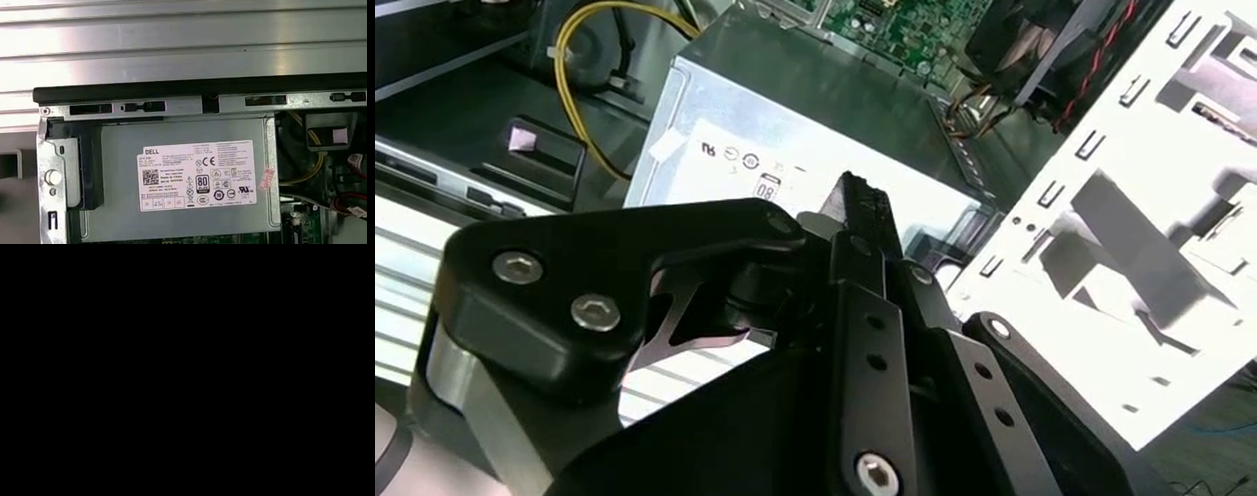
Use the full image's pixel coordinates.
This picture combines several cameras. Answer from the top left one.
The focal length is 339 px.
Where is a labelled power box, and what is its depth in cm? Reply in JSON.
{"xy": [186, 181], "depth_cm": 22.3}
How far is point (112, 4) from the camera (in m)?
0.388
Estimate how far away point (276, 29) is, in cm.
39.2
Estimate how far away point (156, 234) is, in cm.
22.2
